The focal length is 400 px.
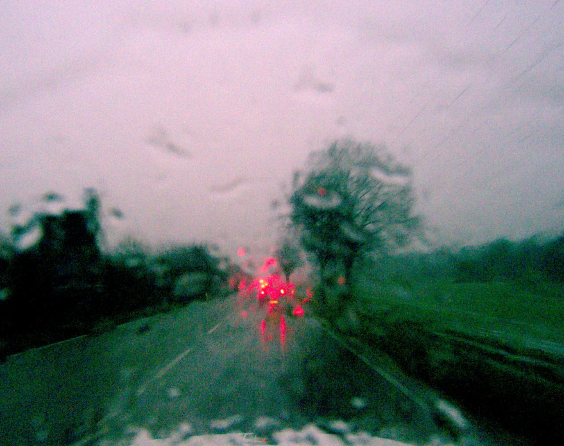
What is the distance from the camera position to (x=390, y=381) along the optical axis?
606cm

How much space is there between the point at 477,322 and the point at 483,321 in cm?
138

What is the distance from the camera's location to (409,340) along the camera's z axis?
417 inches

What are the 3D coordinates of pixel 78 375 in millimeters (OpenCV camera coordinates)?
(-3508, 2573, 6348)

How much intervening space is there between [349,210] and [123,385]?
79.3ft

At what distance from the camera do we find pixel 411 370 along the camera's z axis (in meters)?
6.94

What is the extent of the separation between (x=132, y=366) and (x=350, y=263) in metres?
21.8

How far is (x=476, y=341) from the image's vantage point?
19.5 metres

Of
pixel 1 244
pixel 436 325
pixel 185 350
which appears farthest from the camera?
pixel 1 244

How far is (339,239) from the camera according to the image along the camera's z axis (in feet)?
89.5

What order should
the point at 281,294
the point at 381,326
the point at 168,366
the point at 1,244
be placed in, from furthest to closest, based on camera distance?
the point at 1,244, the point at 281,294, the point at 381,326, the point at 168,366

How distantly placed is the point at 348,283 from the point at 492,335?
9.11 meters

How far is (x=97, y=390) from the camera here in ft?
17.9

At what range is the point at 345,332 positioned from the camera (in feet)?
39.7

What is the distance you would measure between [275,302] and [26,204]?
21801mm

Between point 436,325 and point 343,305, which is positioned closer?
point 436,325

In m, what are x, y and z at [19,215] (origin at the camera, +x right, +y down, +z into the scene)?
(-20.33, -0.52, 30.01)

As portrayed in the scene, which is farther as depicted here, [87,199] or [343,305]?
[343,305]

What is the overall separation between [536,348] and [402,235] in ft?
32.1

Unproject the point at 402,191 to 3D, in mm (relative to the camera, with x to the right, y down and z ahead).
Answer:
(6984, -1692, 24252)

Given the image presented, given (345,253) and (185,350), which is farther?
(345,253)

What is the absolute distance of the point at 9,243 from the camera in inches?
1156

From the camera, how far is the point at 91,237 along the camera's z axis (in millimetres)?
17660
